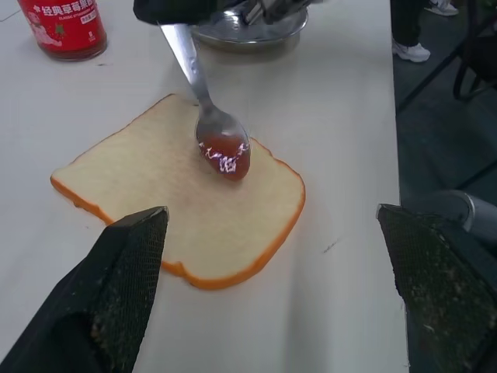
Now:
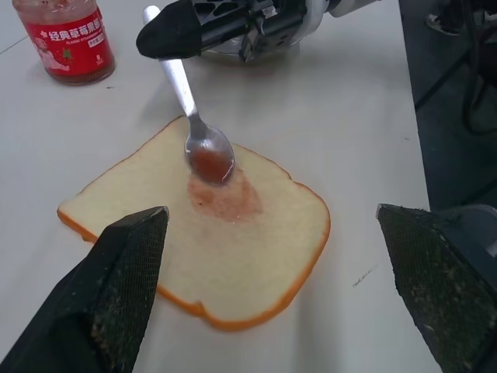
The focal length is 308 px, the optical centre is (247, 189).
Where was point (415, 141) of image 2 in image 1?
[392, 125]
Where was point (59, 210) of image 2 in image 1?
[52, 177]
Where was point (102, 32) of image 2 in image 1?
[94, 9]
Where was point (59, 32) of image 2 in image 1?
[52, 7]
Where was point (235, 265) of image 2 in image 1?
[215, 231]
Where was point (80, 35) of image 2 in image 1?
[72, 11]
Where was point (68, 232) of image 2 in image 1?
[61, 198]
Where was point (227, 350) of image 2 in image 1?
[204, 304]
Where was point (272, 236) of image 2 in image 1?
[250, 207]
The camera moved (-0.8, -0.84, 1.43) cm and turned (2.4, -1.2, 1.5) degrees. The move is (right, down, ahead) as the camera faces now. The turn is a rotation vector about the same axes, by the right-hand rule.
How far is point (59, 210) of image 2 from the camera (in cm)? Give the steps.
Match in image 1: (52, 177)
Lens distortion: small
Corrected for the turn = (52, 177) rotated by (-2.4, 1.2, -1.5) degrees = (61, 195)
Shift in y = 195 - 210 = -15 px
Pixels from centre = 195 - 189 = 6 px
Depth = (focal length * move down - pixels from centre * move ahead) / shift = (308 * (-0.84) - 6 * 1.43) / (-15) = (-258.72 - 8.58) / (-15) = -267.3 / (-15) = 17.8 cm
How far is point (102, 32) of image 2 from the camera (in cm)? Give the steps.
Match in image 1: (94, 9)
Lens distortion: small
Corrected for the turn = (94, 9) rotated by (-2.4, 1.2, -1.5) degrees = (101, 31)
Shift in x = 101 - 102 = -1 px, too small to triangulate
Estimated depth: about 25.2 cm
